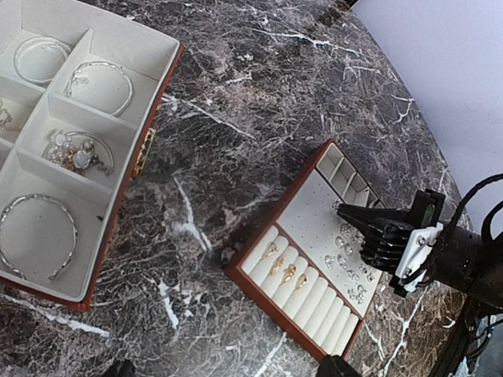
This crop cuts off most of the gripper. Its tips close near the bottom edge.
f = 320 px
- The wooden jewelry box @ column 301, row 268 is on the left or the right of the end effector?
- right
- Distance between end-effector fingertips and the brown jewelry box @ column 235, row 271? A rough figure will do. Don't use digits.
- seventeen centimetres
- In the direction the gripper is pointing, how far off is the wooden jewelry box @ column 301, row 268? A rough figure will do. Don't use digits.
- eighteen centimetres
